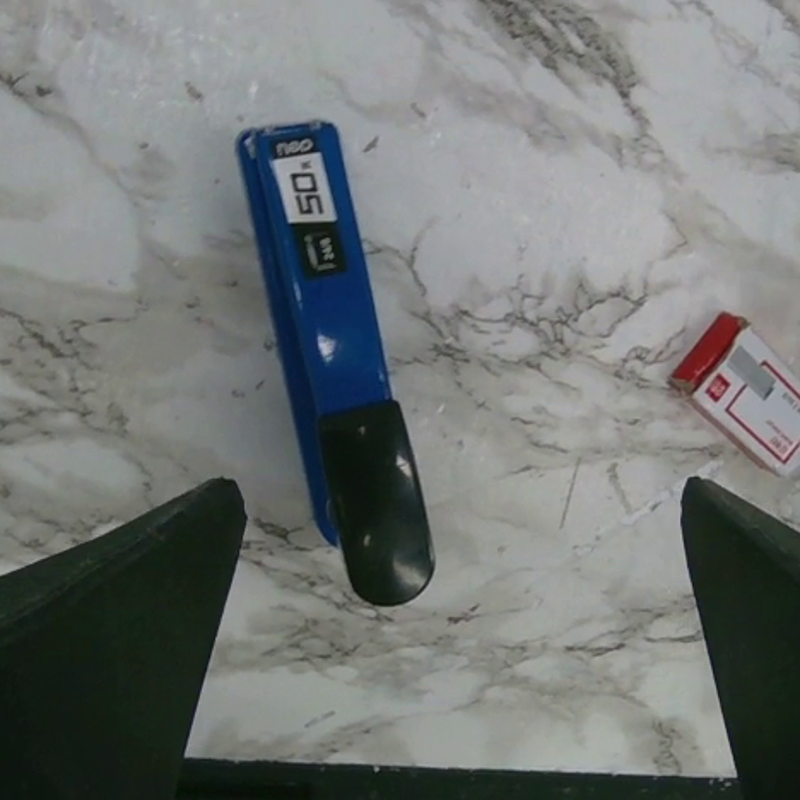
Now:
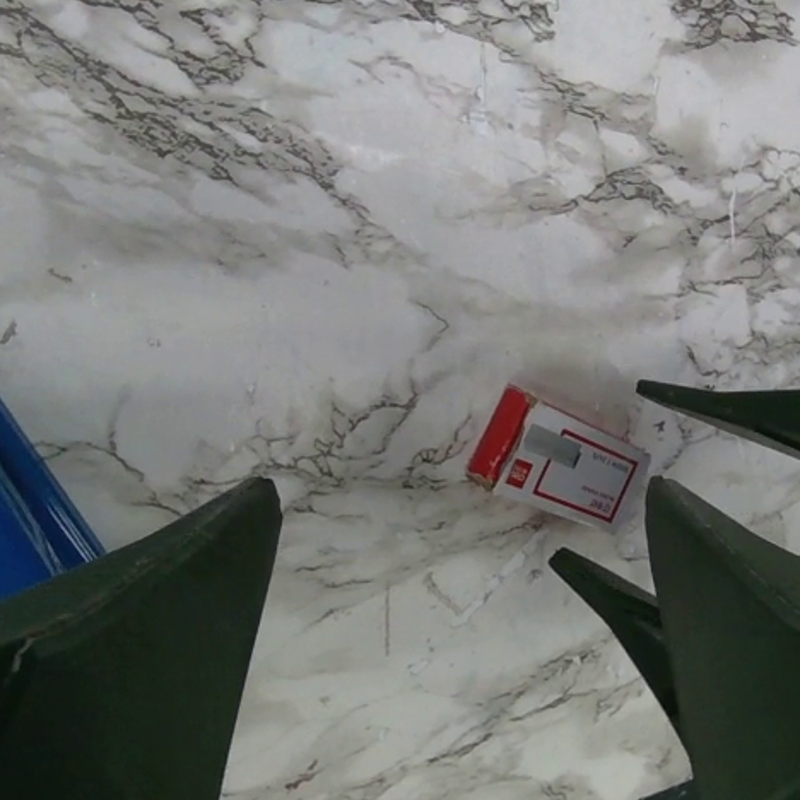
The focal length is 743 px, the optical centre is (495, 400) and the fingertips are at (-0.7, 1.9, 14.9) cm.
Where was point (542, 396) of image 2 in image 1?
[752, 324]
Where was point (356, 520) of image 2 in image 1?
[570, 391]
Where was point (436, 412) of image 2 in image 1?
[658, 317]
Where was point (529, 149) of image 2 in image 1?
[788, 108]
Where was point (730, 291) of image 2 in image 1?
out of view
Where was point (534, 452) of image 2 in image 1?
[734, 372]
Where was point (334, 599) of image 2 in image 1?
[533, 457]
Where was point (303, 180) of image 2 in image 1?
[608, 85]
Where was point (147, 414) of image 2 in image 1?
[443, 241]
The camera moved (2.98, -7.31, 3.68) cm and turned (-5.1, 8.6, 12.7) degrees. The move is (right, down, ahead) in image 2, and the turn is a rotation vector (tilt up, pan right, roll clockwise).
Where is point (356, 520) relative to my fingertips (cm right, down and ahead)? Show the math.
Match in image 1: (570, 391)
Lens distortion: small
Without the rotation = (570, 391) rotated by (5.1, -8.6, -12.7) degrees = (448, 321)
Parallax in y = 321 - 520 = -199 px
Pixels from centre = 321 - 400 = -79 px
Depth = (focal length · move down - pixels from centre · move ahead) / parallax = (743 · (-7.31) - (-79) · 3.68) / (-199) = (-5431.33 - (-290.72)) / (-199) = -5140.61 / (-199) = 25.8 cm
Right of the camera = (x - centre x) · depth / focal length = (356 - 495) · 25.8 / 743 = -4.8 cm
Down from the camera = (y - centre y) · depth / focal length = (520 - 400) · 25.8 / 743 = 4.2 cm
Offset = (right, down, depth) - fingertips = (-4.8, 4.2, 25.8) - (-0.7, 1.9, 14.9) = (-4.1, 2.3, 10.9) cm
Between the fingers? no
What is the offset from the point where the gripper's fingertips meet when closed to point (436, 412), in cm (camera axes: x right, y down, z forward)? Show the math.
Match in image 1: (658, 317)
Lens distortion: small
Without the rotation = (658, 317) rotated by (5.1, -8.6, -12.7) degrees = (517, 230)
Parallax in y = 230 - 412 = -182 px
Pixels from centre = 230 - 400 = -170 px
Depth = (focal length · move down - pixels from centre · move ahead) / parallax = (743 · (-7.31) - (-170) · 3.68) / (-182) = (-5431.33 - (-625.6)) / (-182) = -4805.73 / (-182) = 26.4 cm
Right of the camera = (x - centre x) · depth / focal length = (436 - 495) · 26.4 / 743 = -2.1 cm
Down from the camera = (y - centre y) · depth / focal length = (412 - 400) · 26.4 / 743 = 0.4 cm
Offset = (right, down, depth) - fingertips = (-2.1, 0.4, 26.4) - (-0.7, 1.9, 14.9) = (-1.4, -1.5, 11.5) cm
Between the fingers? no
